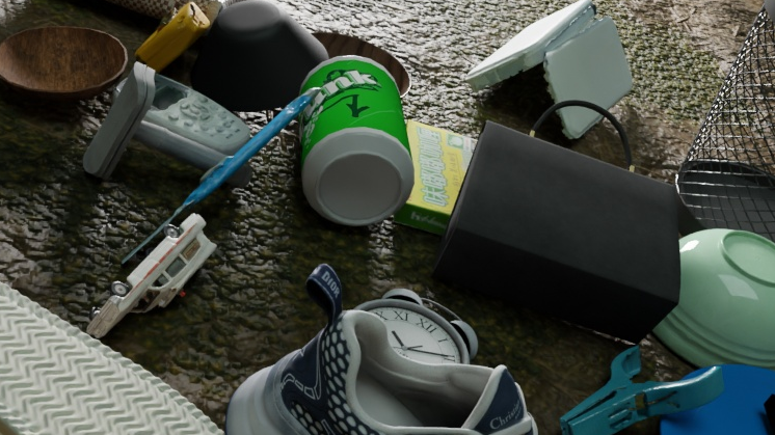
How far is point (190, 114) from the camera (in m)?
0.76
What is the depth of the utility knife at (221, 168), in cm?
70.3
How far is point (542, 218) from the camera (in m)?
0.74
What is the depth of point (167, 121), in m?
0.70
